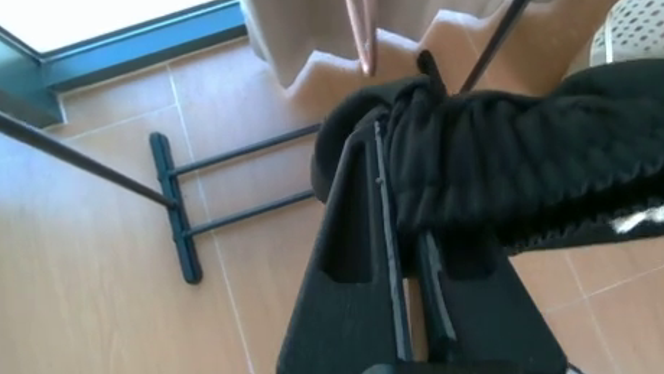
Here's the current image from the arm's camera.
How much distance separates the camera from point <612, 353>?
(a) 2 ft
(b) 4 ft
(b)
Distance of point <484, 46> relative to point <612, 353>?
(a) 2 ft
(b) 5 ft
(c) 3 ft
(c)
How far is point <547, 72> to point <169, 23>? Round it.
3 ft
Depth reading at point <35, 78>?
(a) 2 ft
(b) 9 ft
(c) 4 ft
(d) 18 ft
(c)
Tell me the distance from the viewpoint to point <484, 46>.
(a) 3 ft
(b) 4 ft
(b)
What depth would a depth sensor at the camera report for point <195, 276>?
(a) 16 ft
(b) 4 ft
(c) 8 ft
(b)
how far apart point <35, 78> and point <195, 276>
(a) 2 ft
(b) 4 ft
(a)
